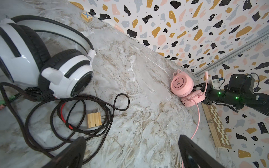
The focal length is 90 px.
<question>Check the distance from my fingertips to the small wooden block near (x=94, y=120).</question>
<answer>160 millimeters</answer>
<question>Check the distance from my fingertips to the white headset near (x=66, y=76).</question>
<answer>149 millimeters</answer>
